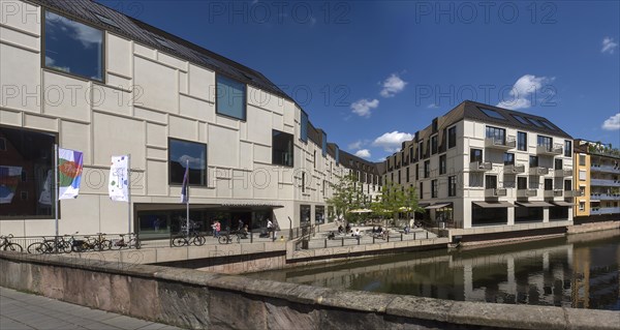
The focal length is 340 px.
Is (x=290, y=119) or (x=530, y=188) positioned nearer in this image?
(x=290, y=119)

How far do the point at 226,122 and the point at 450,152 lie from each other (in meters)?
27.0

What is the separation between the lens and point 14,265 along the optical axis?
22.7 feet

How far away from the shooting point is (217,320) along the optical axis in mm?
3859

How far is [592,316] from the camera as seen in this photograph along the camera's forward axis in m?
2.50

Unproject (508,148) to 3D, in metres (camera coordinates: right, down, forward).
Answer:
(23.28, -1.93, 40.03)

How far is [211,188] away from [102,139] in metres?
8.05

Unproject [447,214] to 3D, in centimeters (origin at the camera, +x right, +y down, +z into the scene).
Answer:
(1697, 610, 4209)

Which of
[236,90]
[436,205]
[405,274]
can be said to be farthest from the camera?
[436,205]

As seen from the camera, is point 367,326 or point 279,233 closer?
point 367,326

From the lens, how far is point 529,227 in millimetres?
40375

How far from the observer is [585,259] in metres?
27.7

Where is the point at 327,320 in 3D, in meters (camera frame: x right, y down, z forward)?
(0.16, 1.45, 3.20)

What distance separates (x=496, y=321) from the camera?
8.50 feet

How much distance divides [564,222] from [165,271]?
54.2m

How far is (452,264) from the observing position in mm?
26359

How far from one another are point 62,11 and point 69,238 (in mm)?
12291

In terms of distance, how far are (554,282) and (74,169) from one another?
25442mm

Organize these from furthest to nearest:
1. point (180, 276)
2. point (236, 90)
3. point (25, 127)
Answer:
1. point (236, 90)
2. point (25, 127)
3. point (180, 276)

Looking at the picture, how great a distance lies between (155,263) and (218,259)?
3.50m

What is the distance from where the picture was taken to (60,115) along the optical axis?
18.1 metres

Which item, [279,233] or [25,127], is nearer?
[25,127]

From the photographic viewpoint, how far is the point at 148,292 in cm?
443
